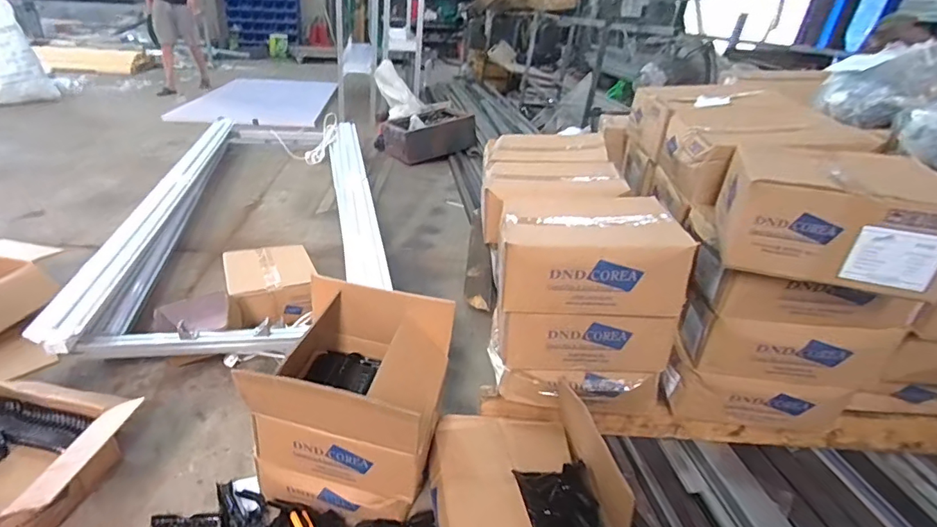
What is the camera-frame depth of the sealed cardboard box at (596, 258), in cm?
97.5
